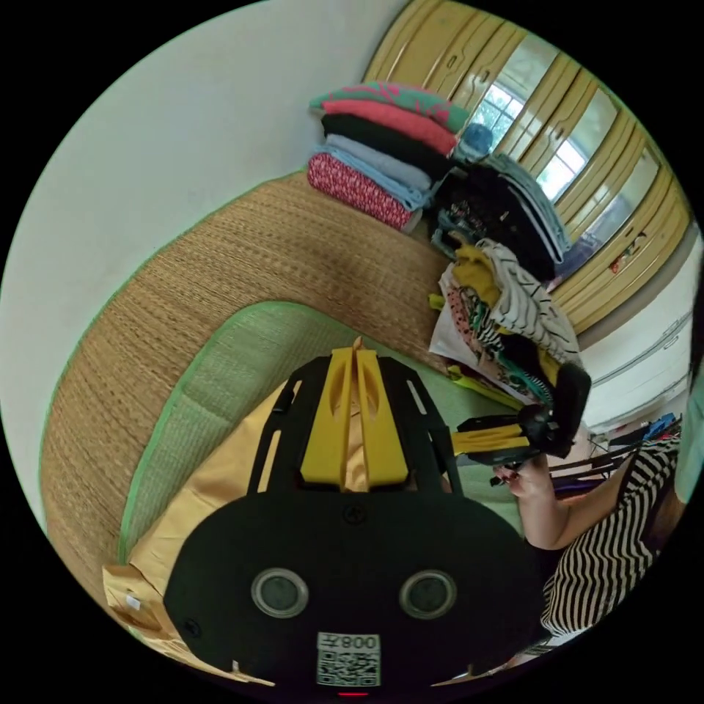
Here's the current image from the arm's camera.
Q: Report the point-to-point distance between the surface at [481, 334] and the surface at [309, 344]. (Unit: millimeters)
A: 254 mm
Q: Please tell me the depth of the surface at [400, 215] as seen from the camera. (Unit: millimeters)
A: 427 mm
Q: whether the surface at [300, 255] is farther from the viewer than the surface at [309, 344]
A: Yes
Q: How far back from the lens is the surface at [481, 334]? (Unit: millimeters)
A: 274 mm
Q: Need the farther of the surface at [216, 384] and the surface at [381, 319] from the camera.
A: The surface at [381, 319]
